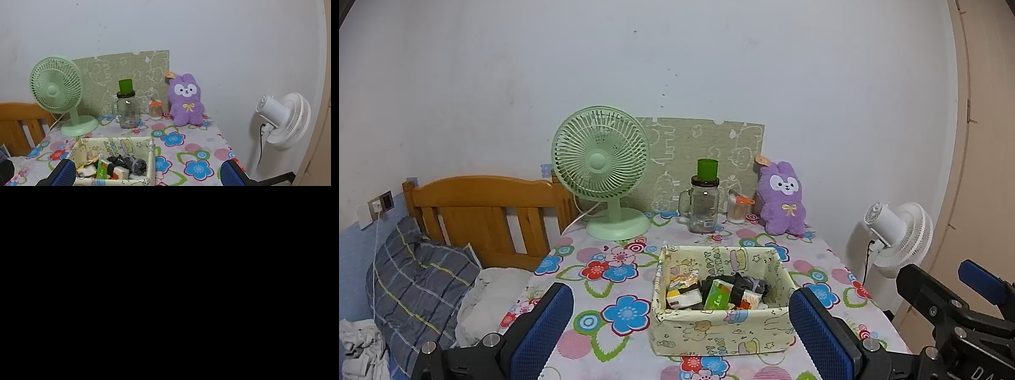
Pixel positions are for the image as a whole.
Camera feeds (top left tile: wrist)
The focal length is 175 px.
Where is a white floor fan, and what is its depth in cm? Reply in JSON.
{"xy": [285, 121], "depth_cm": 60.7}
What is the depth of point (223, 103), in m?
0.803
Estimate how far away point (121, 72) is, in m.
0.756
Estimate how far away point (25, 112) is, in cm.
78.9
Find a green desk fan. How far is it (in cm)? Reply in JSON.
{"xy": [58, 92], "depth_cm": 54.8}
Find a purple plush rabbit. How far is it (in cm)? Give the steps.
Pixel: (186, 101)
Endpoints: (169, 102), (200, 98)
Apparent size = √((200 − 169)² + (102 − 98)²) = 31 px
Real size ≈ 12.6 cm
Distance from the camera = focal length × real size / apparent size = 175 × 12.6 / 31 = 71.1 cm
